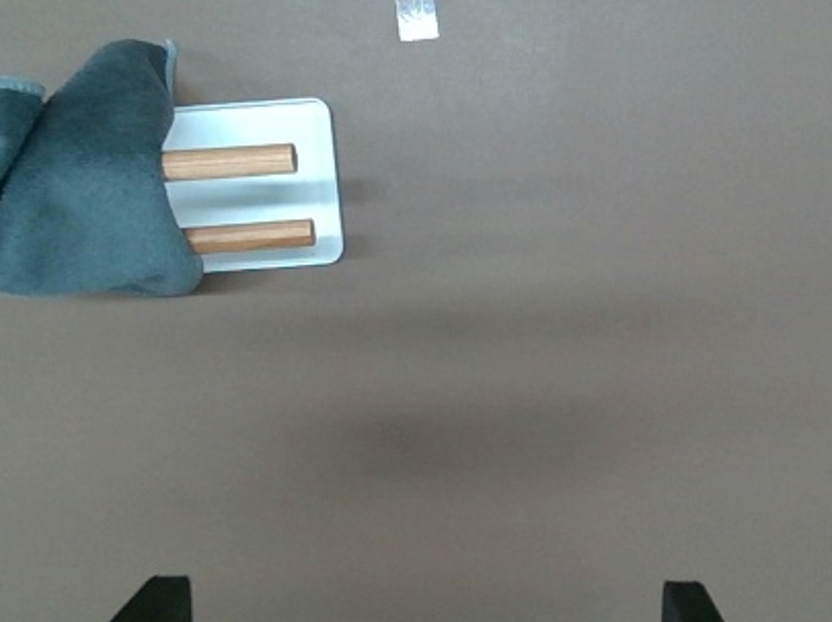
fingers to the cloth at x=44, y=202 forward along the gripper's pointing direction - 21.1 centimetres.
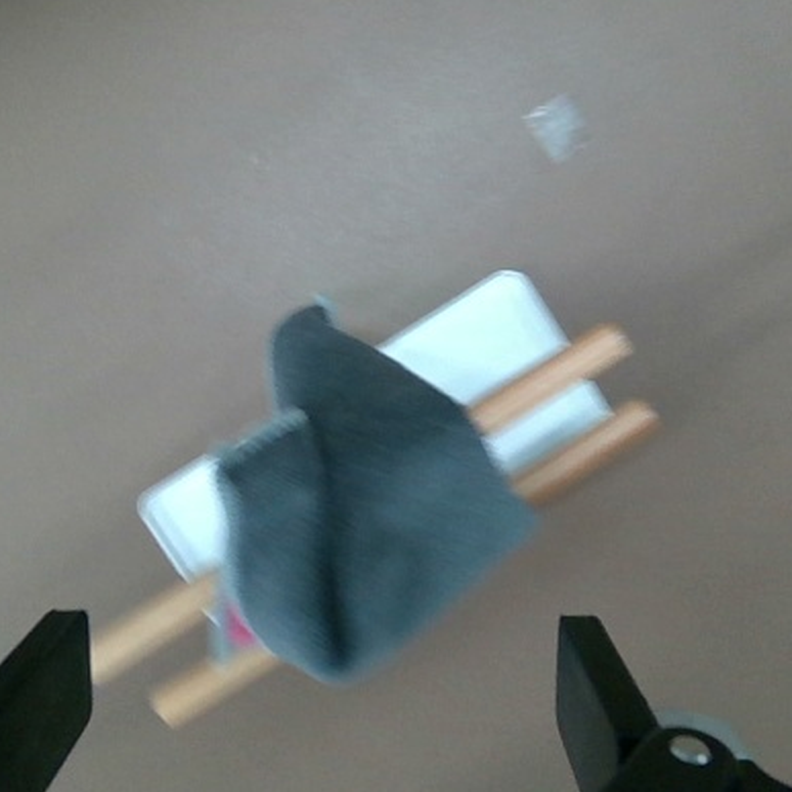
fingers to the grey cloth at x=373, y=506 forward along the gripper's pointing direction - 11.5 centimetres.
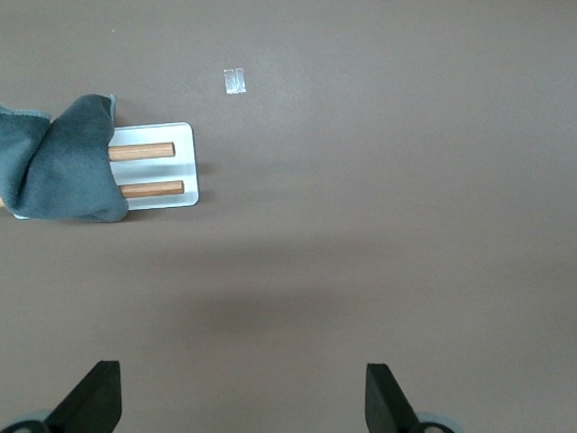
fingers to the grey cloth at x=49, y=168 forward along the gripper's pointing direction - 23.1 centimetres.
